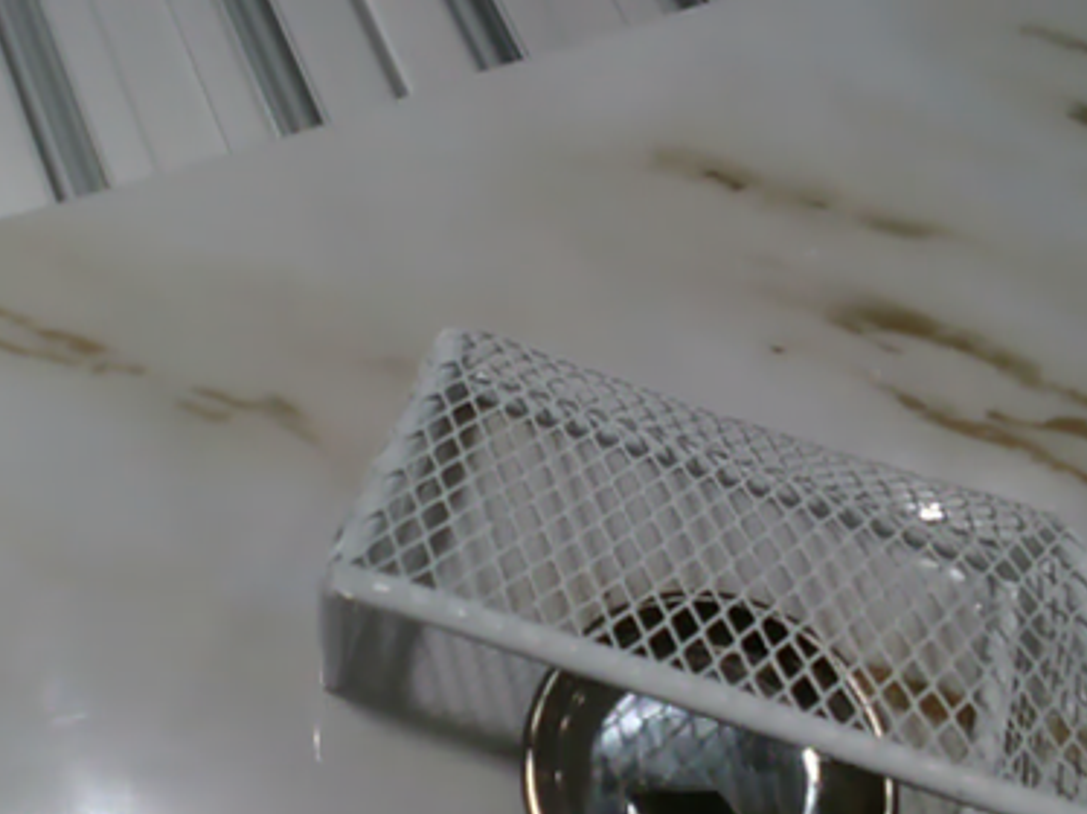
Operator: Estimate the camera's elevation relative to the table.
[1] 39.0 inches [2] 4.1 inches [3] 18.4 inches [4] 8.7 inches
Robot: 4
